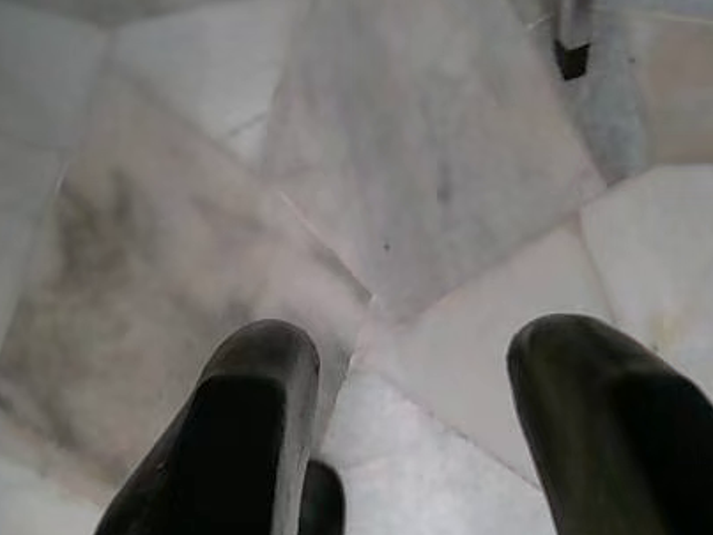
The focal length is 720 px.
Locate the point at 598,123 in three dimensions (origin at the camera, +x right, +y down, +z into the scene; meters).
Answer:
(0.227, -0.135, 0.691)

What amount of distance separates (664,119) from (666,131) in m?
0.012

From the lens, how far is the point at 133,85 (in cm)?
69.0

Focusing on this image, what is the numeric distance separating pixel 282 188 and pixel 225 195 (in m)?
0.054

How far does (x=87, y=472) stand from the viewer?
2.103ft

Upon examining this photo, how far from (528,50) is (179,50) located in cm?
33.4

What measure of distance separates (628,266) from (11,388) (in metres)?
0.584

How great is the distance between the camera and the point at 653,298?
67.5cm

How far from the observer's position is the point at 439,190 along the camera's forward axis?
2.238ft

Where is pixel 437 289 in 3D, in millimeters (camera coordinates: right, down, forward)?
(75, 21, 671)

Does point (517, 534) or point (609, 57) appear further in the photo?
point (609, 57)

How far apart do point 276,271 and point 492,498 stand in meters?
0.285

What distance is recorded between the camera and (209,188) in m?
0.678

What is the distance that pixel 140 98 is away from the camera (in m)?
0.689

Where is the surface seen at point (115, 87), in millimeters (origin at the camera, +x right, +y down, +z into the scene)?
(-233, -173, 690)

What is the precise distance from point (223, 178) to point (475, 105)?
248mm

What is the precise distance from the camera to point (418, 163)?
2.248 feet

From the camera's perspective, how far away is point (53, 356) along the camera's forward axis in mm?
653

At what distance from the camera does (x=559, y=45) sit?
0.678m
